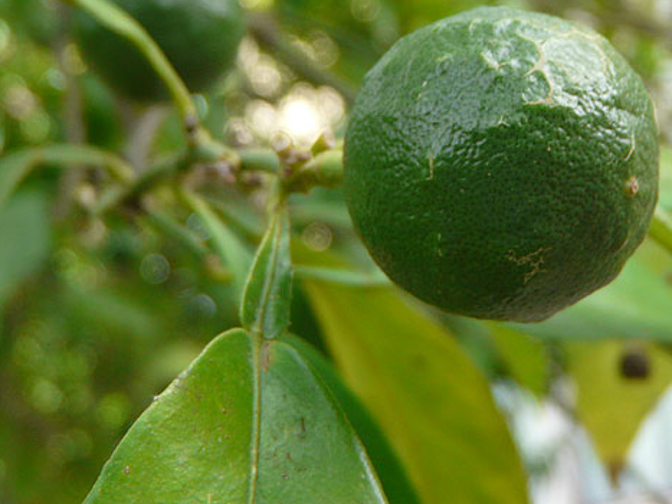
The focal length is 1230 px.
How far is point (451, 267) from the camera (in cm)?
18.7
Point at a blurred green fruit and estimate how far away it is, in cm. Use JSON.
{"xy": [164, 10], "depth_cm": 27.4}
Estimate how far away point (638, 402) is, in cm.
32.4
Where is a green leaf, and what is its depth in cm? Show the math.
Position in the image: (241, 437)
Edges: (117, 448), (350, 428)
Apparent span = √((350 - 117)² + (448 - 428)²) = 234 px
Real span ≈ 3.6 cm
Depth = focal length × real span / apparent span = 1230 × 3.6 / 234 = 18.9 cm
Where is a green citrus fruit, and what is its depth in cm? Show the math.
Position in the image: (502, 163)
Edges: (347, 189), (655, 137)
Apparent span = √((655 - 347)² + (189 - 137)²) = 312 px
Real span ≈ 4.8 cm
Depth = focal length × real span / apparent span = 1230 × 4.8 / 312 = 18.9 cm
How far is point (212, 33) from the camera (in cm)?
28.0
